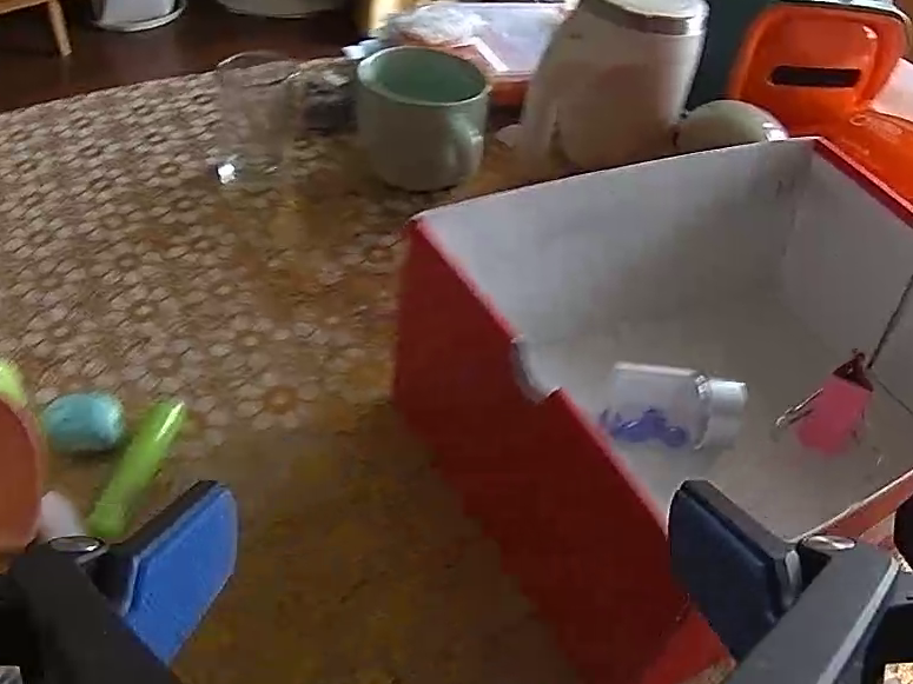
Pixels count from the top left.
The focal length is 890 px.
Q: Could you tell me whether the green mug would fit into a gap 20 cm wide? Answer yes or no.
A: Yes
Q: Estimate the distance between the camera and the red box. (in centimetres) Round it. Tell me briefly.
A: Depth: 34 cm.
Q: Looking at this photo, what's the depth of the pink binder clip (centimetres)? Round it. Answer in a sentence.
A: That's 43 cm.
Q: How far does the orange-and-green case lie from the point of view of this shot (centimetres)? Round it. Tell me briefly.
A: About 63 cm.
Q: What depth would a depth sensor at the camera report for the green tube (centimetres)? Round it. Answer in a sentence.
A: It's 37 cm away.
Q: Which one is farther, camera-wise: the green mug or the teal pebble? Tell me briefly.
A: Farther: the green mug
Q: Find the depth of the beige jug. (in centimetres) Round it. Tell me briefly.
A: 57 cm.
